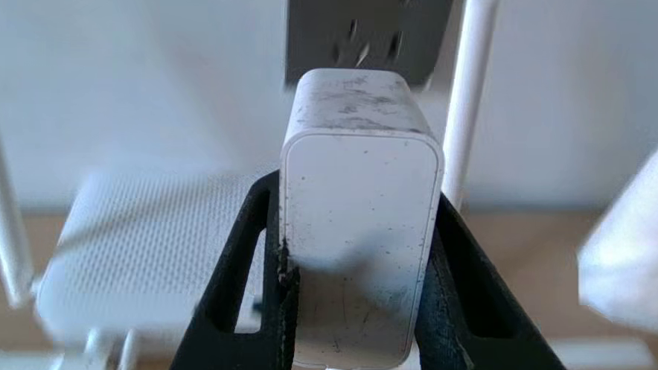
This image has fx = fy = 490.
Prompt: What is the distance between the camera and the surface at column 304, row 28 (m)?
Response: 0.267

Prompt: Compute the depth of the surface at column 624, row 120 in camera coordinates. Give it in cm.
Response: 35.6

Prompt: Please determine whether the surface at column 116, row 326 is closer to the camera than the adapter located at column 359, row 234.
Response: no

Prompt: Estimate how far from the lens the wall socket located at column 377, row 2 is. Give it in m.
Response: 0.265

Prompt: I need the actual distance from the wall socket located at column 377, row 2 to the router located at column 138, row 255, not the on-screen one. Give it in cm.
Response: 19.1

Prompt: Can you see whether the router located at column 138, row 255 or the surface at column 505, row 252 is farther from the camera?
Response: surface at column 505, row 252

